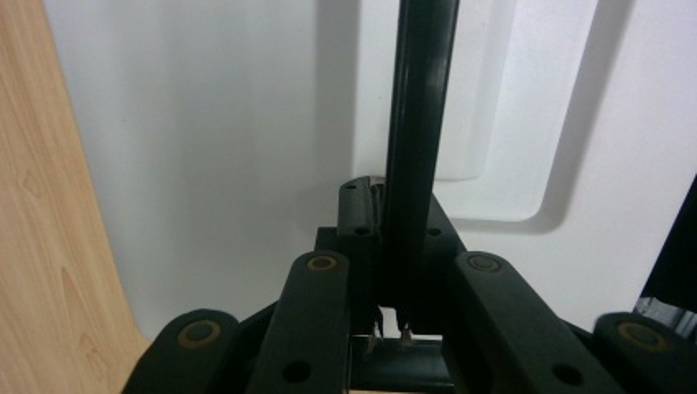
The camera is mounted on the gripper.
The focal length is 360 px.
depth at the surface at (92, 212): 27.6 centimeters
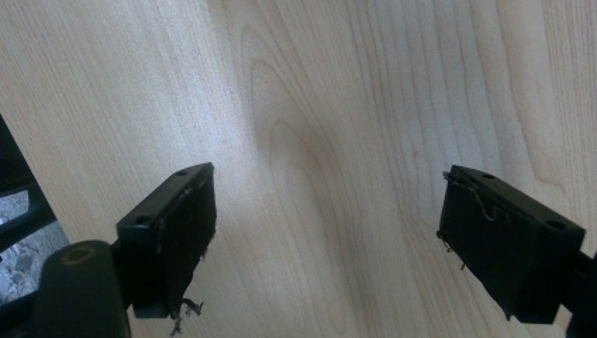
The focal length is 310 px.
depth at the surface at (192, 258): 8.2 centimeters
